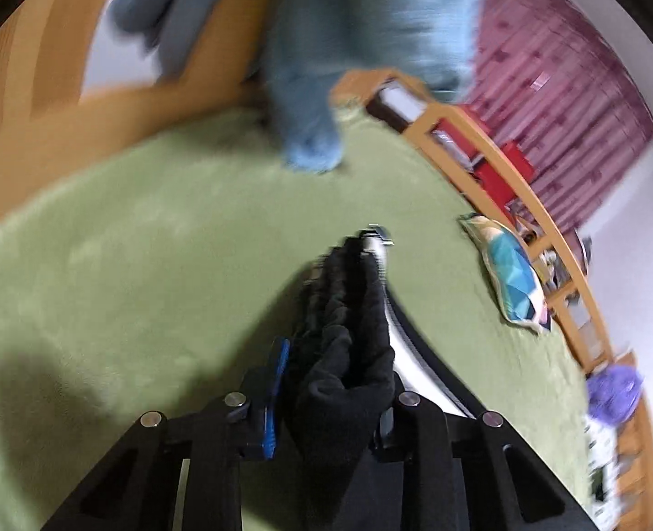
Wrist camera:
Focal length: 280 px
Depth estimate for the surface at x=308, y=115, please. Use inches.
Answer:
14.1
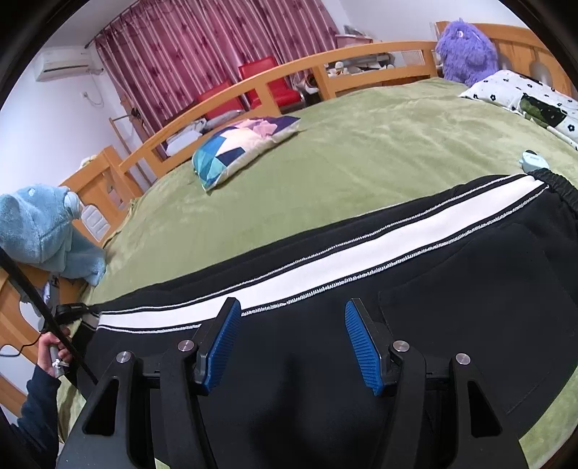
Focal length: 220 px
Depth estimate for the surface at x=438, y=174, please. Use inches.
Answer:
11.0
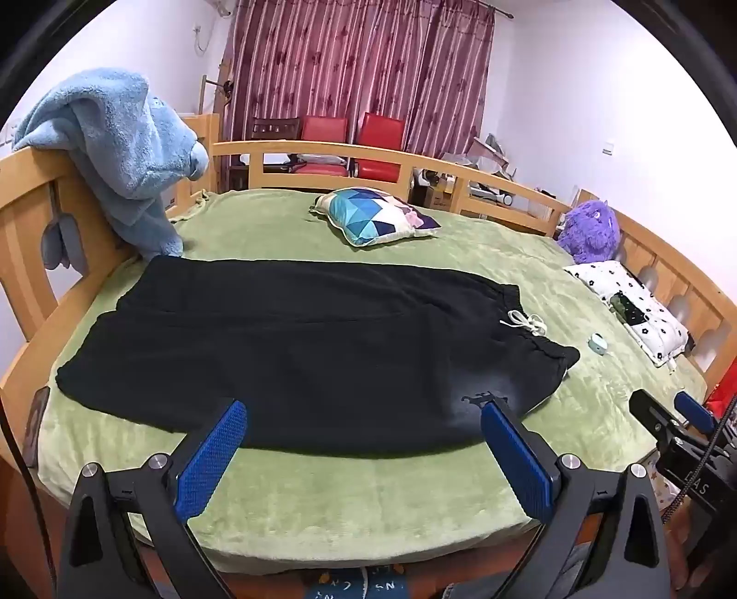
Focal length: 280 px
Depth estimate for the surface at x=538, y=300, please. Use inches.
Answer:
28.5
